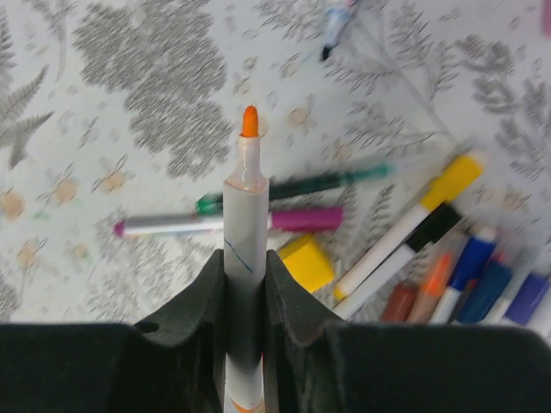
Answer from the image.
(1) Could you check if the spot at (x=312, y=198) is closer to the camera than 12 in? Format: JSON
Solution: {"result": true}
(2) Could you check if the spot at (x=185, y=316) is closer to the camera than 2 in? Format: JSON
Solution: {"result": false}
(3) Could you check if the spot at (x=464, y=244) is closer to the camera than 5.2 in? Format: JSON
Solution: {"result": false}
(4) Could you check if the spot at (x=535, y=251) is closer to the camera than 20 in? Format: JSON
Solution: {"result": true}
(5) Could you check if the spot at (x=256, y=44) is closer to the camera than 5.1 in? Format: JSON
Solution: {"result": false}
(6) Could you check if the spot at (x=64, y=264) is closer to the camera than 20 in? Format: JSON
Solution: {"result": true}
